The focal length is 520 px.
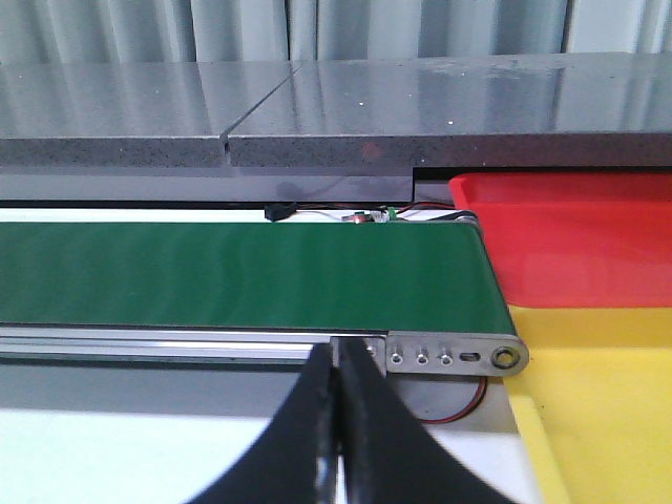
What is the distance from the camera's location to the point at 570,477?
292mm

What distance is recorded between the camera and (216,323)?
319 mm

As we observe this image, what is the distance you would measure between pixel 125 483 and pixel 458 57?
113.0 cm

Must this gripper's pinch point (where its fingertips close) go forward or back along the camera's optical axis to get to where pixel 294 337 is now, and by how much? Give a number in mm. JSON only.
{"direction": "forward", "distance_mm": 195}

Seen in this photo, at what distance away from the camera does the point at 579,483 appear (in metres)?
0.29

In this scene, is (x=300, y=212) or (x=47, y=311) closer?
(x=47, y=311)

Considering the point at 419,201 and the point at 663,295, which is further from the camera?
the point at 419,201

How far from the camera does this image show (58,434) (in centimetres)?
33.9

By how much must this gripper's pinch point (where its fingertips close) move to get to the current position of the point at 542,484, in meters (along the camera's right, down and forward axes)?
(0.104, 0.092, 0.149)

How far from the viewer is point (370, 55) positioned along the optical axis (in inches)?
48.14

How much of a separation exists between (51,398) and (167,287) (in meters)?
0.12

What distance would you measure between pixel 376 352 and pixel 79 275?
22.7 cm

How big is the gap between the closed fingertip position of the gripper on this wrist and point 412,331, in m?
0.19

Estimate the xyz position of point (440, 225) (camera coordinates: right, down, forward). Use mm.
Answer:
(90, -12, 429)

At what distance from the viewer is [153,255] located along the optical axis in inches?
15.87

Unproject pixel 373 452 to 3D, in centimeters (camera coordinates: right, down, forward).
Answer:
(0.6, 2.9, 7.2)

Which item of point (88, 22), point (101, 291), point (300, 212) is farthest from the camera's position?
point (88, 22)

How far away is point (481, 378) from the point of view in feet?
1.19

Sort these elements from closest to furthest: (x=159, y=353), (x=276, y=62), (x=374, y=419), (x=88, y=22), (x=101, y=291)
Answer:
(x=374, y=419) → (x=159, y=353) → (x=101, y=291) → (x=276, y=62) → (x=88, y=22)

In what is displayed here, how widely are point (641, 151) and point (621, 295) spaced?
214 mm

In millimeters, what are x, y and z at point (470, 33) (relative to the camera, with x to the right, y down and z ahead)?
(315, -470, 1184)

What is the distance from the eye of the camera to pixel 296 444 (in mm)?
74

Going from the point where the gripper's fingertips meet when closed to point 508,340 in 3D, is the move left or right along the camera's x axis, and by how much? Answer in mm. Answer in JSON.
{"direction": "right", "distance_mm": 97}

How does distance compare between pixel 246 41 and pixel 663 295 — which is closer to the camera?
pixel 663 295

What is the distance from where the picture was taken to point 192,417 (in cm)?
34.6

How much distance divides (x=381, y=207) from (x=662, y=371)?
0.35 meters

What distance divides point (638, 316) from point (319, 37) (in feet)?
3.33
